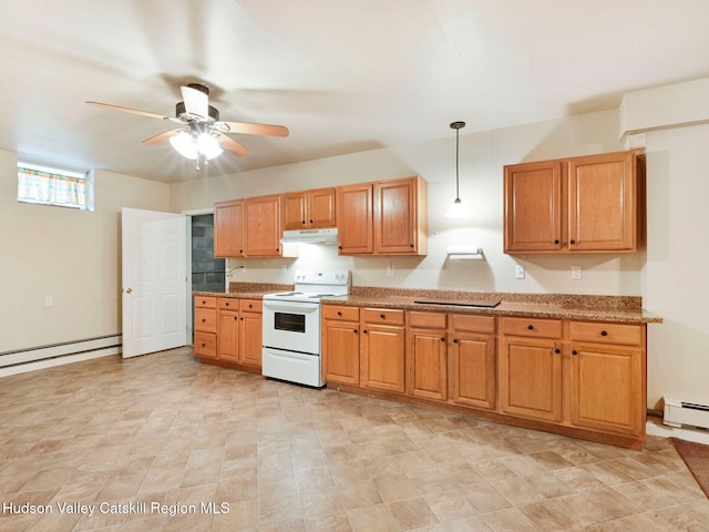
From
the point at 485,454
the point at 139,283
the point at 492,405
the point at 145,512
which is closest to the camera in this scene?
the point at 145,512

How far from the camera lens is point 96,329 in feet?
16.0

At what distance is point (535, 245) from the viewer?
9.62ft

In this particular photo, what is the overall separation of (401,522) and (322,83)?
2787 millimetres

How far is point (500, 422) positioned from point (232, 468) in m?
2.05

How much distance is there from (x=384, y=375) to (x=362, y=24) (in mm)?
2718

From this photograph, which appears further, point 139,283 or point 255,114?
point 139,283

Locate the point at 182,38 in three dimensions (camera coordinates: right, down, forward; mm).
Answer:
(-998, -1319, 2035)

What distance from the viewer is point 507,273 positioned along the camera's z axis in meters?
3.32

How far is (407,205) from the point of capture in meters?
3.51

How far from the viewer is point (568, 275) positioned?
3.09m

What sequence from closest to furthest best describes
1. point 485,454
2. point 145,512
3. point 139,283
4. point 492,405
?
point 145,512 → point 485,454 → point 492,405 → point 139,283

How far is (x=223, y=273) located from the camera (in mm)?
6328

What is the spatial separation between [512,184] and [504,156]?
52 centimetres

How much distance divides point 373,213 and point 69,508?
3114 millimetres

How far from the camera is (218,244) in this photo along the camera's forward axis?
189 inches

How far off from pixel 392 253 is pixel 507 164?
1383 mm

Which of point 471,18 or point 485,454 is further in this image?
point 485,454

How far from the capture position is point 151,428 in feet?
9.06

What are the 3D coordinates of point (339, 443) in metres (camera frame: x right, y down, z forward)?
(-0.11, 1.28, 2.53)

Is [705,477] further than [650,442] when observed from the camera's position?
No

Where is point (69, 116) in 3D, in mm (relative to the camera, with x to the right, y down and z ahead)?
(-2538, -1325, 3125)

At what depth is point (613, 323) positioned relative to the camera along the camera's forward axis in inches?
95.7
